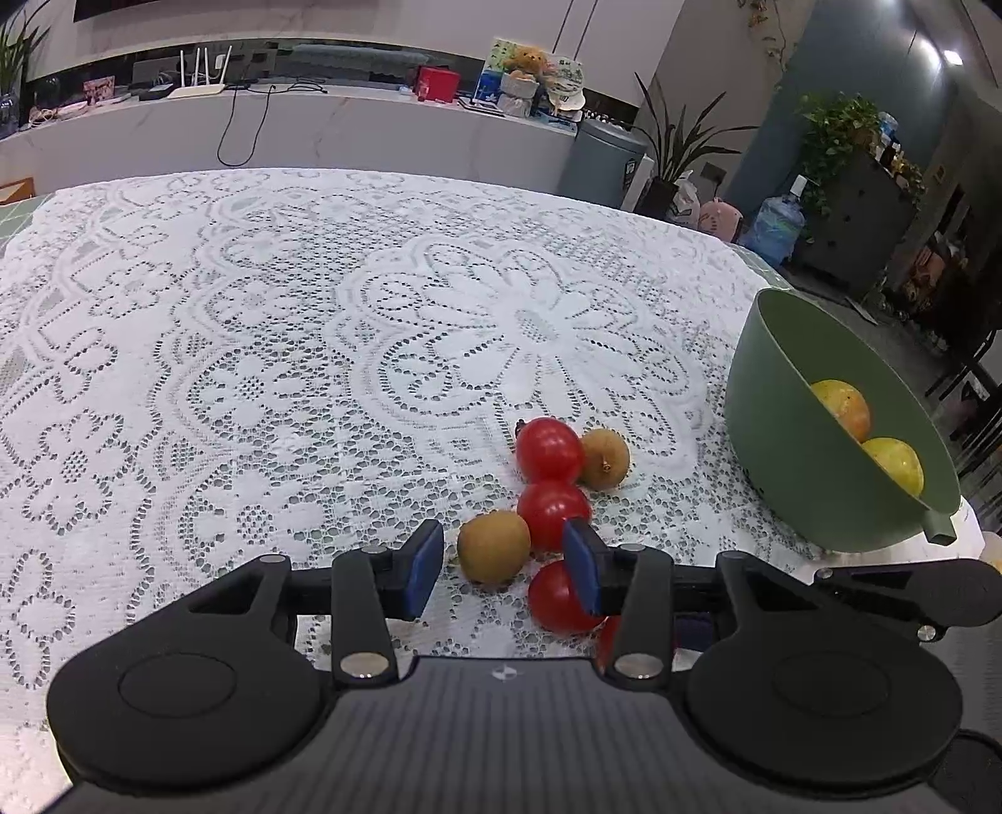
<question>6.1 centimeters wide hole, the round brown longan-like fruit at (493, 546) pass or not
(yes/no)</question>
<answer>Yes</answer>
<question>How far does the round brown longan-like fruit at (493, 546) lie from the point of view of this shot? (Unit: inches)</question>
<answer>6</answer>
